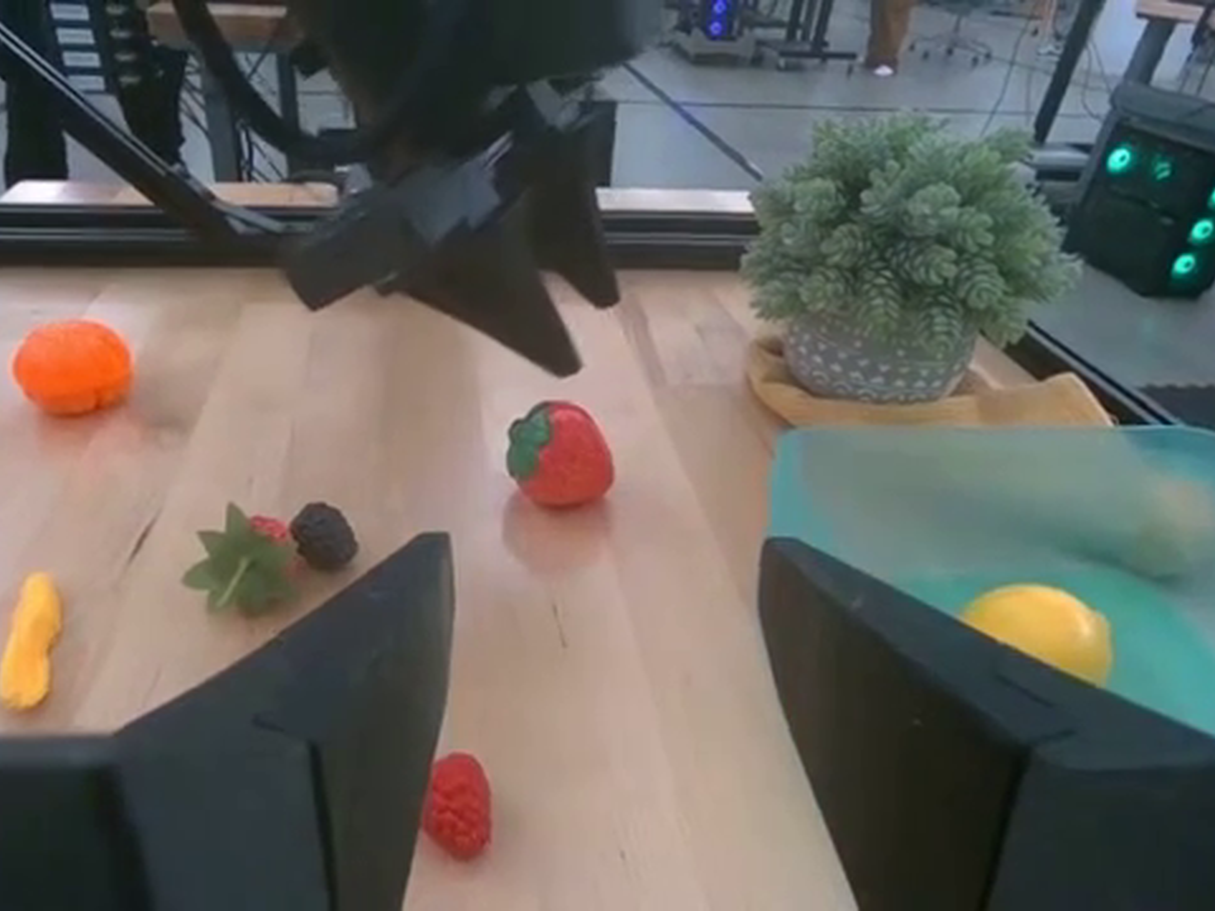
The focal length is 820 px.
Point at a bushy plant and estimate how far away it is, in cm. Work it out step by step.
Pixel: (909, 241)
Edge pixels: (756, 202), (1070, 255)
Size in pixels = √((1070 - 756)² + (255 - 202)²) = 318 px
Real size ≈ 14.5 cm
Depth = focal length · real size / size in pixels = 820 · 14.5 / 318 = 37.4 cm
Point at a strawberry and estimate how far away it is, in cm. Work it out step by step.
Pixel: (560, 459)
Edge pixels: (532, 407), (581, 504)
Size in pixels = √((581 - 532)² + (504 - 407)²) = 109 px
Real size ≈ 4.7 cm
Depth = focal length · real size / size in pixels = 820 · 4.7 / 109 = 35.4 cm
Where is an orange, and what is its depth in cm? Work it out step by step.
Pixel: (69, 365)
Edge pixels: (73, 320), (73, 413)
Size in pixels = 413 - 320 = 93 px
Real size ≈ 4.7 cm
Depth = focal length · real size / size in pixels = 820 · 4.7 / 93 = 41.4 cm
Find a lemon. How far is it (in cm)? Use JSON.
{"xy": [1031, 618], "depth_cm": 26.4}
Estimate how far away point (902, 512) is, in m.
0.32
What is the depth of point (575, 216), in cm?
33.8
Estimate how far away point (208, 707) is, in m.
0.06
